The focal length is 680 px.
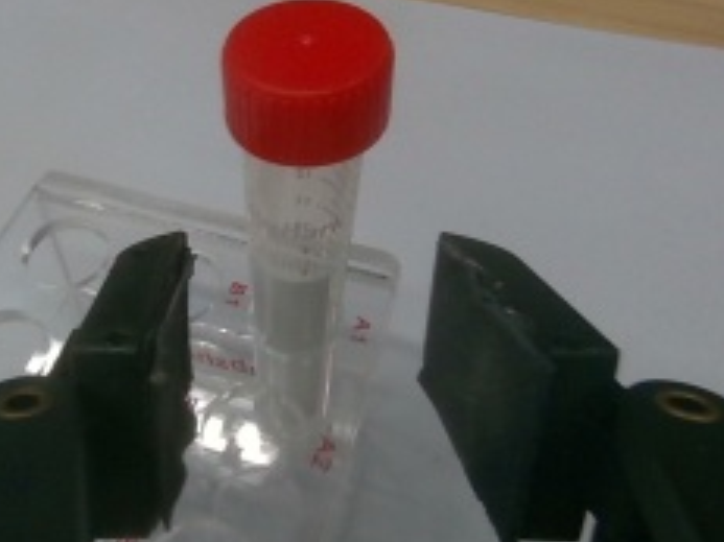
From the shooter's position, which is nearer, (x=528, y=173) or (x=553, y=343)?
(x=553, y=343)

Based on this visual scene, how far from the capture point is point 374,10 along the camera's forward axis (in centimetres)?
30.6

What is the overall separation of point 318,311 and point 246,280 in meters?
0.02

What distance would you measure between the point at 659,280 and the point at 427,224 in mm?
72

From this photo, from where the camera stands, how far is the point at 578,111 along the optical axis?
0.902 ft

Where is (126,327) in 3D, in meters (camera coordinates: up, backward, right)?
(-0.006, -0.074, -0.027)

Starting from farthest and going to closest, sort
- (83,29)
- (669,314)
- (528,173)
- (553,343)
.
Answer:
(83,29) → (528,173) → (669,314) → (553,343)

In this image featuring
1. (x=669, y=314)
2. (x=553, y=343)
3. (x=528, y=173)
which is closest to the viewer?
(x=553, y=343)

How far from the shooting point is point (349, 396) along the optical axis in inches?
4.84

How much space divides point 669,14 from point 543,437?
336 mm

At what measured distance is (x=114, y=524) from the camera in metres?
0.07

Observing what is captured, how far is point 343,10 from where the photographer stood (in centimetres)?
8.3

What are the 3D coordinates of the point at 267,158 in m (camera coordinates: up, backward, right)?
(0.014, -0.082, -0.012)

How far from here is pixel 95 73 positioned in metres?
0.27

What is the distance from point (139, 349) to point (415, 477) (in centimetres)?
12.4

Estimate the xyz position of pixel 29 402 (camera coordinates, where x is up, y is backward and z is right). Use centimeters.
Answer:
(-1.4, -6.7, -3.5)

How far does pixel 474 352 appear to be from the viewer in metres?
0.09

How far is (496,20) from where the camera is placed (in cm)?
30.9

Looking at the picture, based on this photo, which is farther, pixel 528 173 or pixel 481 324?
pixel 528 173

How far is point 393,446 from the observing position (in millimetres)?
186

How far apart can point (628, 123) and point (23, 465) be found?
0.857ft

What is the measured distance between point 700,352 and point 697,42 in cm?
19.1
